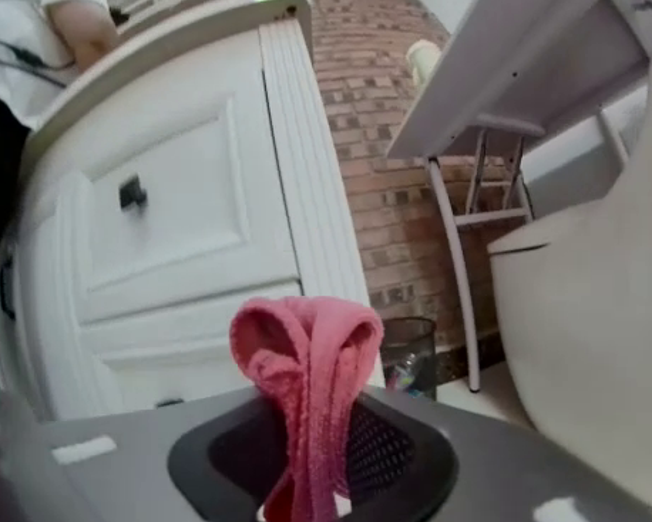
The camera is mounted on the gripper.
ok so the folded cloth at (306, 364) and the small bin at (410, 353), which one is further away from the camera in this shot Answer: The small bin is farther.
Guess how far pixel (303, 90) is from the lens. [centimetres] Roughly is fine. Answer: Maybe 18 cm.
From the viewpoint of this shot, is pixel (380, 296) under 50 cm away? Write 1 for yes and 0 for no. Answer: 0
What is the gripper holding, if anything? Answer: It is holding a pink cloth.
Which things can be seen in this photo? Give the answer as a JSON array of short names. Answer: ["pink cloth", "white cabinet", "dark cabinet knob", "brick-patterned wall", "trash bin", "white stand with legs", "toilet", "gripper"]
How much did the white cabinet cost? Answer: The photo can't tell us what the cabinet cost.
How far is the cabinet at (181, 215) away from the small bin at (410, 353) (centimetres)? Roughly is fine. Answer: approx 57 cm
